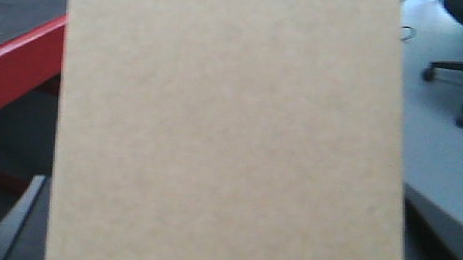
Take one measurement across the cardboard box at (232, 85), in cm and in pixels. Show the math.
Physical size: about 5.1 cm
Edge pixels: (61, 85), (401, 85)
Apparent size = 401 - 61 = 340 px
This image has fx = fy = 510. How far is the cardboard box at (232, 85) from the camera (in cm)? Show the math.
Depth = focal length * physical size / apparent size = 510 * 5.1 / 340 = 7.7 cm
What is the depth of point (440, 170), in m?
1.569
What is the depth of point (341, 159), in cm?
7.4
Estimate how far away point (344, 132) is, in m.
0.074
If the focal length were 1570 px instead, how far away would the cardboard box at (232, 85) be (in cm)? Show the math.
Depth = focal length * physical size / apparent size = 1570 * 5.1 / 340 = 23.5 cm
